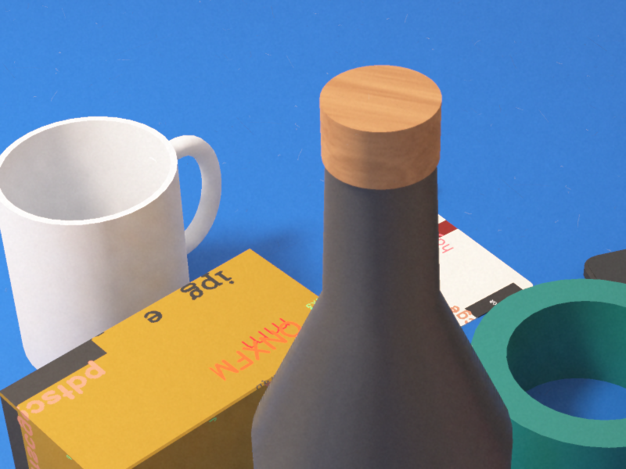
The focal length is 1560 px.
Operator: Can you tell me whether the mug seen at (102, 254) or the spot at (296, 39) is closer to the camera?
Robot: the mug seen at (102, 254)
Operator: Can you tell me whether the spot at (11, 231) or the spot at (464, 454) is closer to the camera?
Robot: the spot at (464, 454)
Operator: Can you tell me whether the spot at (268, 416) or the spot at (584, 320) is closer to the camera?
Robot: the spot at (268, 416)
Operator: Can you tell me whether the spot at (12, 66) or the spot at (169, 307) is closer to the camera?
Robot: the spot at (169, 307)
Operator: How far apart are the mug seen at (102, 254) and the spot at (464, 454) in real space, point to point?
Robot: 30.1 cm
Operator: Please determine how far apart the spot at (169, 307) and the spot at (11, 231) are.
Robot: 8.7 cm
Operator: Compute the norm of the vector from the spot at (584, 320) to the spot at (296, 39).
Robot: 34.4 cm
